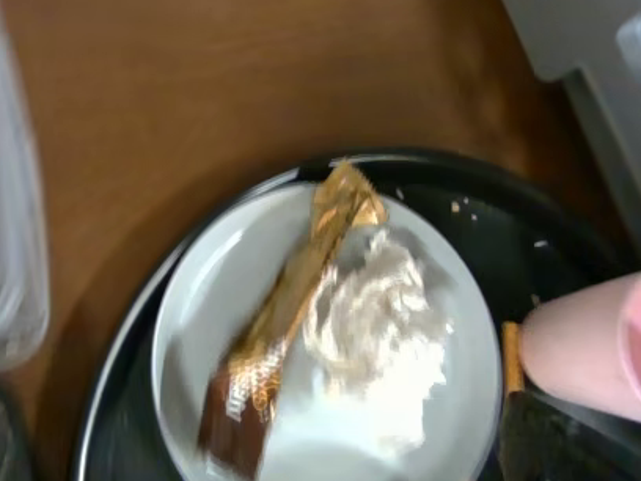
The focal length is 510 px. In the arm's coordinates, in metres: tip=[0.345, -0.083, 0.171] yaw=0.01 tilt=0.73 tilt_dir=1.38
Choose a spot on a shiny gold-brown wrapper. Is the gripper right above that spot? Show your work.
Shiny gold-brown wrapper: pixel (238, 414)
Spot straight below the gripper: (196, 393)
Error right in the picture ≈ 0.018 m
Error up in the picture ≈ -0.008 m
Picture right, in the arm's axes = (cos(yaw), sin(yaw)) = (cos(0.01), sin(0.01)) = (1.000, 0.010)
Picture up, in the arm's axes = (-sin(yaw), cos(yaw)) = (-0.010, 1.000)
Move = error right × picture right + error up × picture up = 0.018 × (1.000, 0.010) + (-0.008) × (-0.010, 1.000) = (0.018, -0.008) m
New position = tip + move = (0.345, -0.083) + (0.018, -0.008) = (0.363, -0.091) m
Distance to move = √(0.018² + (-0.008)²) = 0.01970 m
Lined up (within 0.02 m)? 0.01970 < 0.02, so yes
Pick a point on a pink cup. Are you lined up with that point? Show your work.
Pink cup: pixel (608, 368)
Spot straight below the gripper: (196, 393)
Error right in the picture ≈ 0.183 m
Error up in the picture ≈ 0.013 m
Picture right, in the arm's axes = (cos(yaw), sin(yaw)) = (cos(0.01), sin(0.01)) = (1.000, 0.010)
Picture up, in the arm's axes = (-sin(yaw), cos(yaw)) = (-0.010, 1.000)
Move = error right × picture right + error up × picture up = 0.183 × (1.000, 0.010) + 0.013 × (-0.010, 1.000) = (0.183, 0.015) m
New position = tip + move = (0.345, -0.083) + (0.183, 0.015) = (0.528, -0.068) m
Distance to move = √(0.183² + 0.015²) = 0.184 m
Lined up (within 0.02 m)? 0.184 ≥ 0.02, so no
